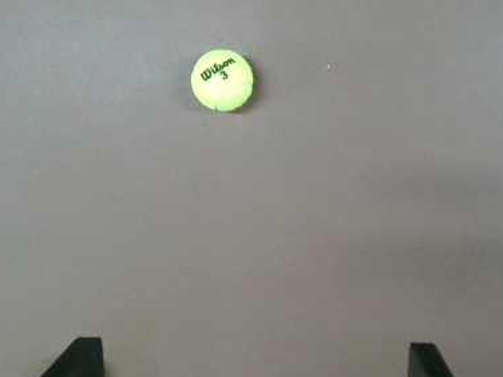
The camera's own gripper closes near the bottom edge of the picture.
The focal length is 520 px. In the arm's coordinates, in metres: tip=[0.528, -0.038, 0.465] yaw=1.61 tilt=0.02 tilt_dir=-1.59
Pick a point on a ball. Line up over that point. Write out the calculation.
Ball: at (221, 79)
Where the gripper would land: (290, 193)
Offset right in the image ≈ -0.071 m
Offset up in the image ≈ 0.132 m
Image right, in the arm's axes = (cos(yaw), sin(yaw)) = (cos(1.61), sin(1.61)) = (-0.039, 0.999)
Image up, in the arm's axes = (-sin(yaw), cos(yaw)) = (-0.999, -0.039)
Move = offset right × image right + offset up × image up = -0.071 × (-0.039, 0.999) + 0.132 × (-0.999, -0.039) = (-0.129, -0.076) m
Goal = tip + move = (0.528, -0.038) + (-0.129, -0.076) = (0.399, -0.114) m
Distance to move = √((-0.129)² + (-0.076)²) = 0.150 m
Lined up to begin with (within 0.02 m)? 0.150 ≥ 0.02, so no
